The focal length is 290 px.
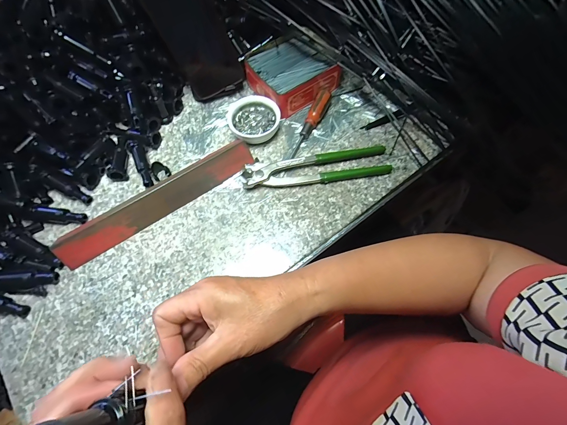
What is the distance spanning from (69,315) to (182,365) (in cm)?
21.9

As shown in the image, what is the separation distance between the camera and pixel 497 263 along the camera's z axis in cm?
26.4

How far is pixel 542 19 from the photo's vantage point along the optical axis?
1.122 ft

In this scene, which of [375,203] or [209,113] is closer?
[375,203]

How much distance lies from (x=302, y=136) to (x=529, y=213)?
0.724 meters

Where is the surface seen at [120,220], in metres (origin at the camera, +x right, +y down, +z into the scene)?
(-0.201, 0.010, 0.353)

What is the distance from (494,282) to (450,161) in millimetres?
622

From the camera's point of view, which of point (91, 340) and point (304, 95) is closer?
point (91, 340)

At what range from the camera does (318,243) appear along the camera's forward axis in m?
0.356

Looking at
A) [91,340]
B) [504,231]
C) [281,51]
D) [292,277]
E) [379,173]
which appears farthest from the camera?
[504,231]

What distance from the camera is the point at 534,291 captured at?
220 millimetres

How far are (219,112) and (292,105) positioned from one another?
115 millimetres

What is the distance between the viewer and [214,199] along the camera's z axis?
382mm

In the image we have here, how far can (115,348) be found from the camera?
309 mm

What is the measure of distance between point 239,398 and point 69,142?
1.465ft

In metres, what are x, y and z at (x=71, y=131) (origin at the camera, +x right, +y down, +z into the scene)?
(-0.276, -0.105, 0.374)

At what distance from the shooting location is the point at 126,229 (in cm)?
35.7

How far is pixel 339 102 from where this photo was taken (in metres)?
0.452

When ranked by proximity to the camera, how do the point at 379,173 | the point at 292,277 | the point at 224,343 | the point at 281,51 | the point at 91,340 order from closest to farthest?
the point at 224,343
the point at 292,277
the point at 91,340
the point at 379,173
the point at 281,51

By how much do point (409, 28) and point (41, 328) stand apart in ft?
1.941

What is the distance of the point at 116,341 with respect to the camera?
313 millimetres

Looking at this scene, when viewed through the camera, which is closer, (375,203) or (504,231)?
(375,203)

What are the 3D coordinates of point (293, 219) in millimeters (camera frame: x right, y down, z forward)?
(13, 8, 369)
